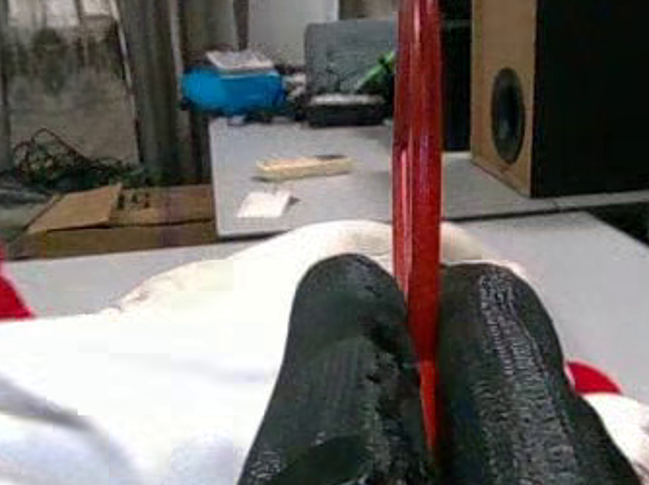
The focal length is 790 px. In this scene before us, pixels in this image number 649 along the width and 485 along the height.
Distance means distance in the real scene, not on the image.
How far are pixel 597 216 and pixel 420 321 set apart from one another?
0.849 meters

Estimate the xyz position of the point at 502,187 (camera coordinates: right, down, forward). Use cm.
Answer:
(22.0, -6.9, 96.5)

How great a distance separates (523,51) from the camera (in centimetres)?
89.4

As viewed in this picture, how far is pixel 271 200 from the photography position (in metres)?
0.931

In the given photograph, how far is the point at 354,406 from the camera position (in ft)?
0.211

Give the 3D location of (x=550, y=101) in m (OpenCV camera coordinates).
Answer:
(0.252, -0.157, 0.868)

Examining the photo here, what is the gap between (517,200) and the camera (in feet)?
2.952

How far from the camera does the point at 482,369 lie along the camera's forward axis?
72 millimetres

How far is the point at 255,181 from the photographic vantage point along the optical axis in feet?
3.451

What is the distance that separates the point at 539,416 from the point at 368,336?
0.017 m

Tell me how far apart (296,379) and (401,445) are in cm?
1.2

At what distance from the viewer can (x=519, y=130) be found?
933 mm

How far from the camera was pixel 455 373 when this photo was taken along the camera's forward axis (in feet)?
0.241

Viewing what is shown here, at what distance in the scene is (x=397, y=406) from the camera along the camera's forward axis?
0.066m

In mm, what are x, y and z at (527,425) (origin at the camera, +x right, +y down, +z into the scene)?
(17, 15, 64)
